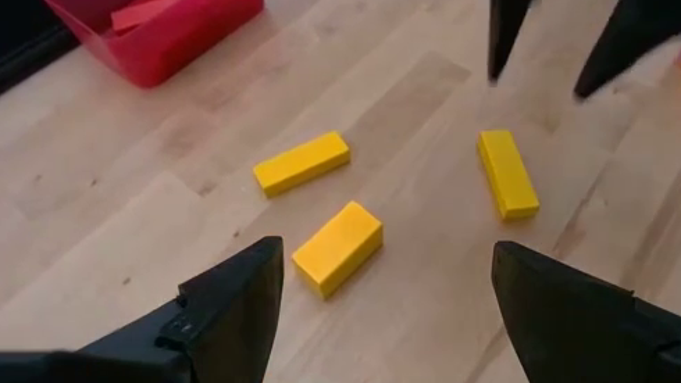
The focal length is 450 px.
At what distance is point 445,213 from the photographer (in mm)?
341

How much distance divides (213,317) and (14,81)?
500 millimetres

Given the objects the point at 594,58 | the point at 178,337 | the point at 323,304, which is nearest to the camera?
the point at 178,337

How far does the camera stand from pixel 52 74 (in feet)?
1.489

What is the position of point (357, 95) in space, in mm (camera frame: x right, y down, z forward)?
(16, -88, 412)

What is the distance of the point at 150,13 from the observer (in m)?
0.421

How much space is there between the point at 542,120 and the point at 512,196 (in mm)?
100

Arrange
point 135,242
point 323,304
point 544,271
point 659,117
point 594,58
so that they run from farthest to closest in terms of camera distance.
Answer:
point 659,117 → point 135,242 → point 323,304 → point 594,58 → point 544,271

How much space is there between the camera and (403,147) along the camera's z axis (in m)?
0.377

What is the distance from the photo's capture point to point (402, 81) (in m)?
0.419

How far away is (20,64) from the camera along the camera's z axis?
0.442 meters

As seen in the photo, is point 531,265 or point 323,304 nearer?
point 531,265

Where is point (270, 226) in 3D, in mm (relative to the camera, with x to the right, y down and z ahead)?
(-53, 27, 345)

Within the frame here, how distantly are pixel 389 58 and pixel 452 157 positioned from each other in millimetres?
129

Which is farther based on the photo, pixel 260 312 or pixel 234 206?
pixel 234 206

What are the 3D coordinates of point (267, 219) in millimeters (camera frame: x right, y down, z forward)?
(-56, 22, 348)

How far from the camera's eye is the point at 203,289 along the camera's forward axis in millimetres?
79

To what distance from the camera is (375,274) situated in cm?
31.8

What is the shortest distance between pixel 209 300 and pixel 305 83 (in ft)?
1.213

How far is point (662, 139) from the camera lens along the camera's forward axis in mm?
366

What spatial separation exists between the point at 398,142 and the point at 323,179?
7.2cm

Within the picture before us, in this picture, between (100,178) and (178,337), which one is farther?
(100,178)

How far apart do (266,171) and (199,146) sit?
77mm
